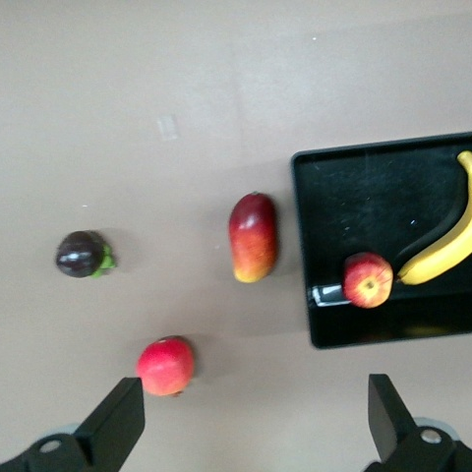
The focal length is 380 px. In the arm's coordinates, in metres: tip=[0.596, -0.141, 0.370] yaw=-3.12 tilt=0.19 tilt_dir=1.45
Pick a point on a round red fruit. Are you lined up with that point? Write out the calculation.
Round red fruit: at (164, 366)
Going straight down, the gripper lands at: (281, 210)
Gap right in the picture ≈ -0.163 m
Gap up in the picture ≈ -0.203 m
Picture right, in the arm's axes = (cos(yaw), sin(yaw)) = (cos(-3.12), sin(-3.12)) = (-1.000, -0.022)
Picture up, in the arm's axes = (-sin(yaw), cos(yaw)) = (0.022, -1.000)
Move = gap right * picture right + gap up * picture up = -0.163 * (-1.000, -0.022) + (-0.203) * (0.022, -1.000) = (0.159, 0.207) m
Goal = tip + move = (0.596, -0.141) + (0.159, 0.207) = (0.755, 0.066) m
Length of the move = sqrt(0.159^2 + 0.207^2) = 0.261 m
Lined up (within 0.02 m)? 0.261 >= 0.02, so no
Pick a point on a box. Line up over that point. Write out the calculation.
Box: at (438, 329)
Going straight down, the gripper lands at: (281, 210)
Gap right in the picture ≈ 0.195 m
Gap up in the picture ≈ -0.137 m
Picture right, in the arm's axes = (cos(yaw), sin(yaw)) = (cos(-3.12), sin(-3.12)) = (-1.000, -0.022)
Picture up, in the arm's axes = (-sin(yaw), cos(yaw)) = (0.022, -1.000)
Move = gap right * picture right + gap up * picture up = 0.195 * (-1.000, -0.022) + (-0.137) * (0.022, -1.000) = (-0.198, 0.133) m
Goal = tip + move = (0.596, -0.141) + (-0.198, 0.133) = (0.398, -0.008) m
Length of the move = sqrt((-0.198)^2 + 0.133^2) = 0.239 m
Lined up already (within 0.02 m)? 0.239 >= 0.02, so no
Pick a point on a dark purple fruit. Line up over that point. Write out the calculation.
Dark purple fruit: at (83, 255)
Going straight down, the gripper lands at: (281, 210)
Gap right in the picture ≈ -0.258 m
Gap up in the picture ≈ -0.043 m
Picture right, in the arm's axes = (cos(yaw), sin(yaw)) = (cos(-3.12), sin(-3.12)) = (-1.000, -0.022)
Picture up, in the arm's axes = (-sin(yaw), cos(yaw)) = (0.022, -1.000)
Move = gap right * picture right + gap up * picture up = -0.258 * (-1.000, -0.022) + (-0.043) * (0.022, -1.000) = (0.257, 0.049) m
Goal = tip + move = (0.596, -0.141) + (0.257, 0.049) = (0.853, -0.092) m
Length of the move = sqrt(0.257^2 + 0.049^2) = 0.262 m
Lined up already (within 0.02 m)? 0.262 >= 0.02, so no
